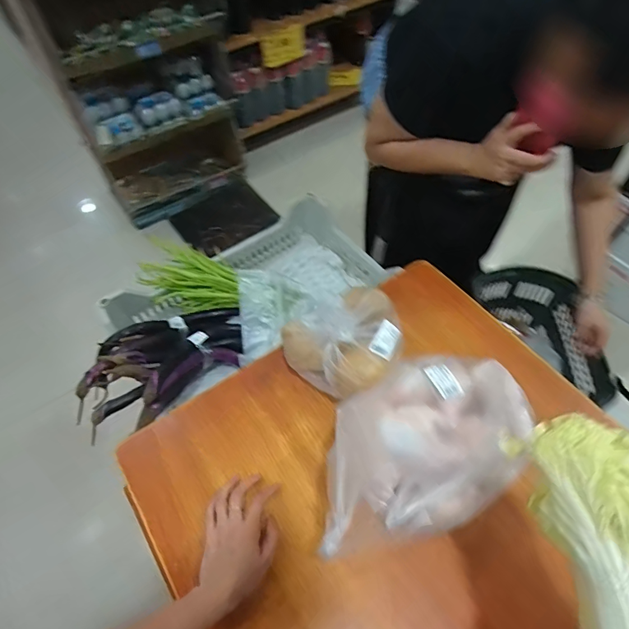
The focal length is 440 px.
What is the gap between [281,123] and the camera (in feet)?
7.719

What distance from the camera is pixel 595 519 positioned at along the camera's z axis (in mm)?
294

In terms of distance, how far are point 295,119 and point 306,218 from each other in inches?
63.82

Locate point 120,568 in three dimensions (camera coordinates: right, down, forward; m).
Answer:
(-0.799, 1.049, 1.832)

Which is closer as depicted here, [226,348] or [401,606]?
[401,606]

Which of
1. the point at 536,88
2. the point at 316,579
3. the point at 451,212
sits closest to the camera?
the point at 316,579

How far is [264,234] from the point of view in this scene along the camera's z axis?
1.018 m

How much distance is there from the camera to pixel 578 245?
1.002 metres

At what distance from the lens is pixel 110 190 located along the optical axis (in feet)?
7.057

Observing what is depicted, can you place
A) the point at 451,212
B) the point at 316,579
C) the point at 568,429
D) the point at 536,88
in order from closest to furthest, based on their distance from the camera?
1. the point at 568,429
2. the point at 316,579
3. the point at 536,88
4. the point at 451,212

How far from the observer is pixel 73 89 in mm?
1553

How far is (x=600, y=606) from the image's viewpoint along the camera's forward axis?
28.6cm

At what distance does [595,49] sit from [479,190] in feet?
1.460

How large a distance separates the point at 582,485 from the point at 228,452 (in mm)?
444

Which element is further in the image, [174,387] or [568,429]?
[174,387]

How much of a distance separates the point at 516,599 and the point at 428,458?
0.610 ft

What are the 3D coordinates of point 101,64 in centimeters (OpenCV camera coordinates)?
(-71.2, -83.3, 148.2)

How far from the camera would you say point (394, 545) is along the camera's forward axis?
525mm

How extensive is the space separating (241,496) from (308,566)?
0.377ft

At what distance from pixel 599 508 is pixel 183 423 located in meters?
0.502

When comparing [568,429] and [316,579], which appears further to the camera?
[316,579]

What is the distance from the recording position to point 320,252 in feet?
3.453

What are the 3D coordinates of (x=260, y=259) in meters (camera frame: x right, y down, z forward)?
(-0.128, -0.130, 1.052)
